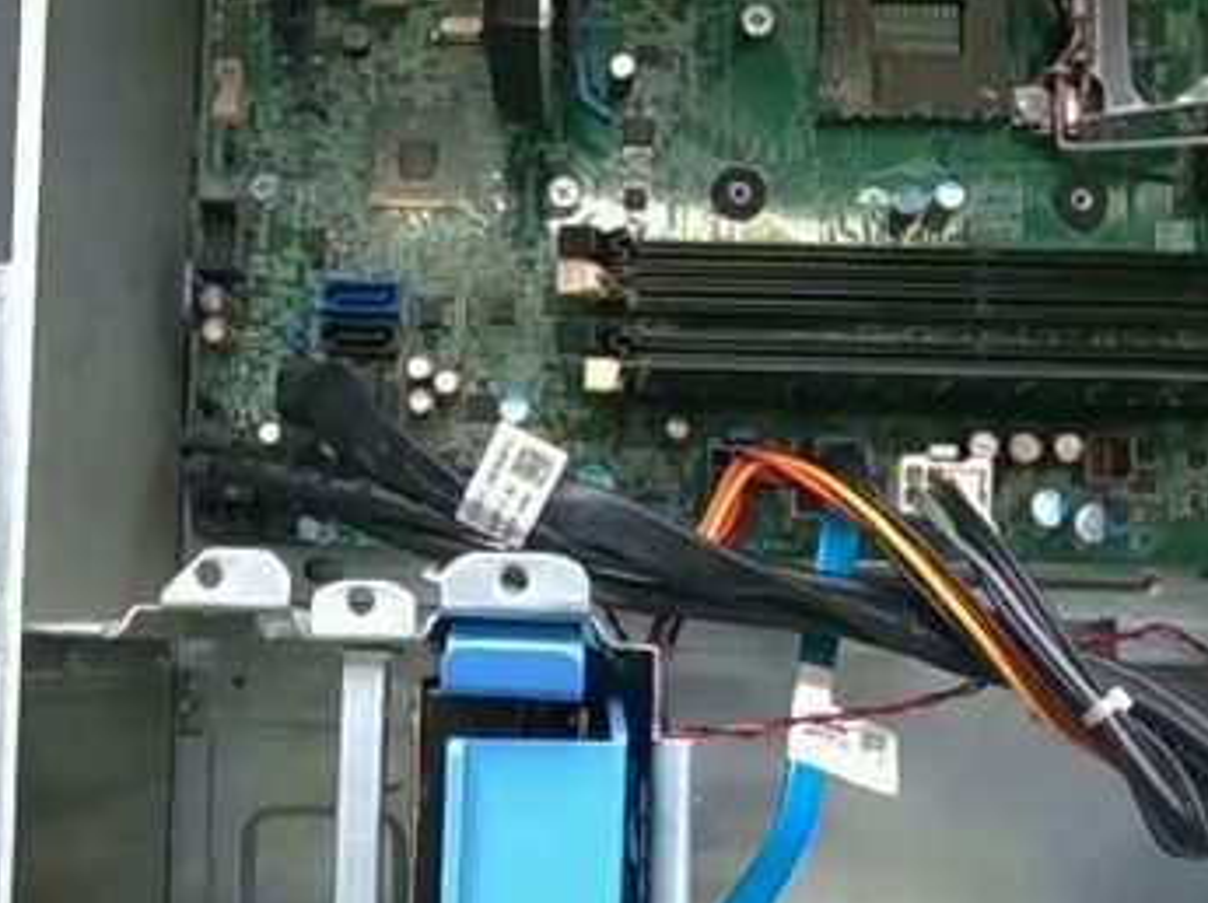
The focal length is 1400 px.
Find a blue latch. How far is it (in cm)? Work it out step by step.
Position in the image: (530, 806)
Edge pixels: (437, 830), (626, 837)
Size in pixels = √((626 - 437)² + (837 - 830)²) = 189 px
True size ≈ 2.2 cm
Depth = focal length × true size / size in pixels = 1400 × 2.2 / 189 = 16.3 cm
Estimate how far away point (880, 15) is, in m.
0.30
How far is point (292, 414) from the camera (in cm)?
27.3
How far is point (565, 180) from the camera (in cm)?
30.6
